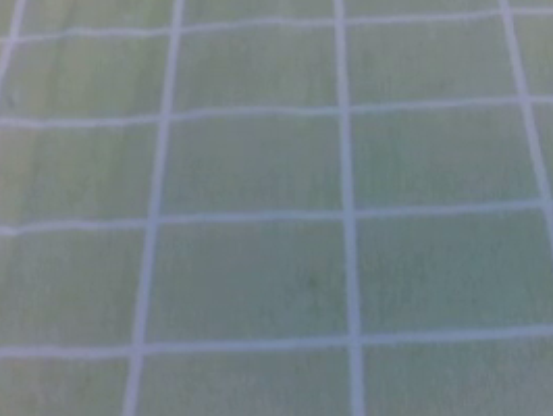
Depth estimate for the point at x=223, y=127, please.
Depth: 0.361 m.
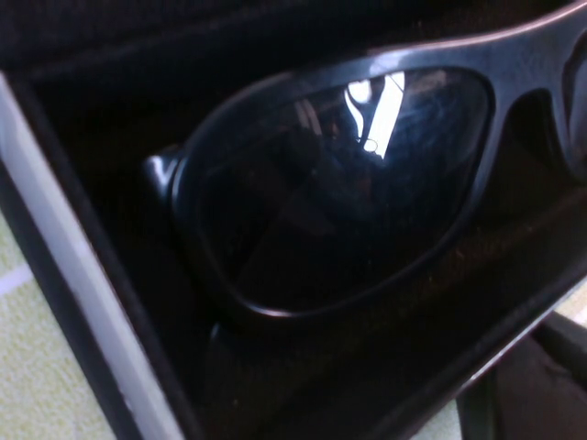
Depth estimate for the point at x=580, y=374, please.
Depth: 0.084 m.
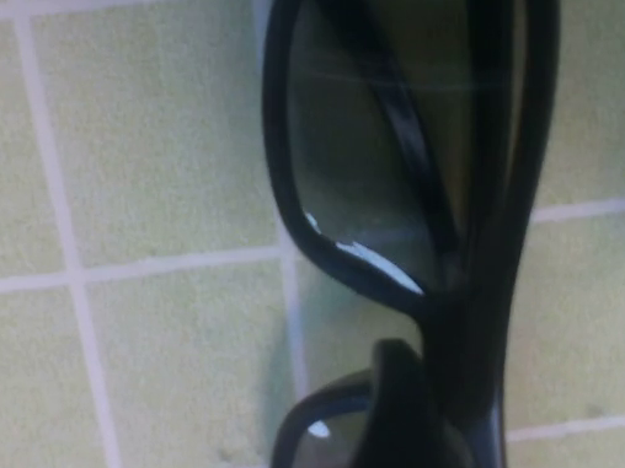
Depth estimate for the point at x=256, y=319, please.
Depth: 0.149 m.
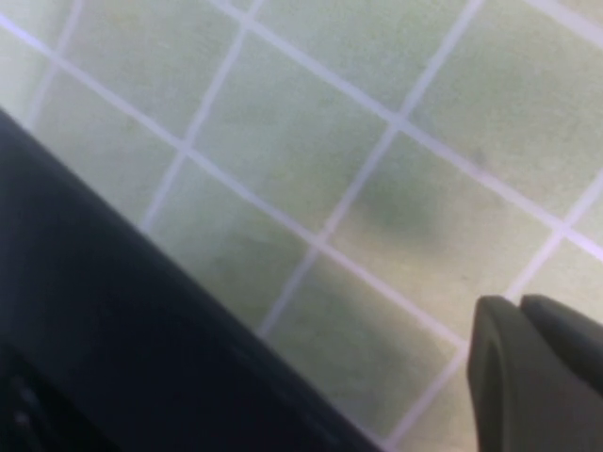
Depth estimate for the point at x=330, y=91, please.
Depth: 0.152 m.
